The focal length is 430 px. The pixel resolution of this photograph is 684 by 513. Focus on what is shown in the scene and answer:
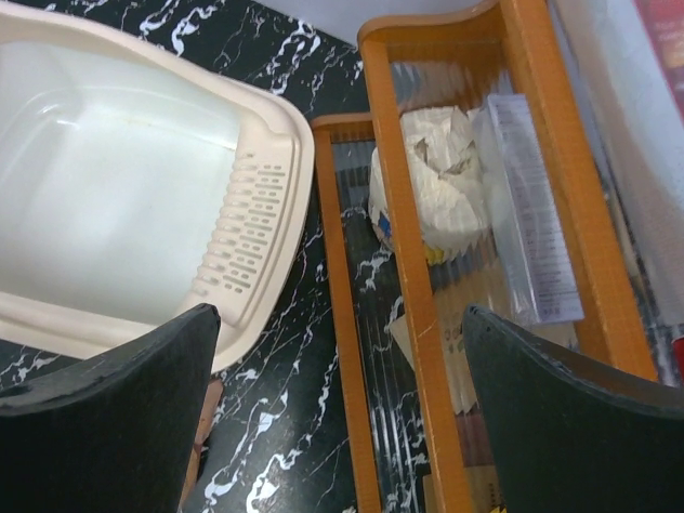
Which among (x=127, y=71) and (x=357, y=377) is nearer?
(x=357, y=377)

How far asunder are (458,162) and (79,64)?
0.434 m

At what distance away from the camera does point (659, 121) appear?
0.161 metres

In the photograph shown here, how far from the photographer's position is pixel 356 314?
45.0 cm

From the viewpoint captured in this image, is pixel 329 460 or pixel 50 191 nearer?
pixel 329 460

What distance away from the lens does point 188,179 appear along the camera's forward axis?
1.555 ft

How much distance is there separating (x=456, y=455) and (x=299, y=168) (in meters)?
0.267

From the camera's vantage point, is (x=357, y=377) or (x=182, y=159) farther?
(x=182, y=159)

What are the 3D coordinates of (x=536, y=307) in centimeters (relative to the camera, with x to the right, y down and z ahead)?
(12.5, 3.3, 26.9)

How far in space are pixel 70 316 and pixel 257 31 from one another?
408mm

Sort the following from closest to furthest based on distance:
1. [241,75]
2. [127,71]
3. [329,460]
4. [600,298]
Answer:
[600,298], [329,460], [127,71], [241,75]

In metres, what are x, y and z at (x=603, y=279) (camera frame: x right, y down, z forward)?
(0.106, 0.009, 0.169)

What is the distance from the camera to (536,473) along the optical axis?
93 mm

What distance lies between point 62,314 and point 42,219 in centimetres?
19.5

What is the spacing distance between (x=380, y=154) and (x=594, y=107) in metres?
0.167

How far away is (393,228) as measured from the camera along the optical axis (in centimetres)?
31.5

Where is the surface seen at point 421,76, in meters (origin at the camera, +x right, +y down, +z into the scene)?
(0.068, -0.155, 0.365)

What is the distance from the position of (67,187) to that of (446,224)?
0.404 metres

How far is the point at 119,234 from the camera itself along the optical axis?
0.451 metres

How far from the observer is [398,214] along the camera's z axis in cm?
31.5

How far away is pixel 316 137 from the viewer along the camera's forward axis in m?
0.475

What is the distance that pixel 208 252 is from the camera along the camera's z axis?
0.374 m

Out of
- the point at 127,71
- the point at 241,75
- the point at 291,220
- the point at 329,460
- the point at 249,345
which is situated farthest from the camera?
the point at 241,75
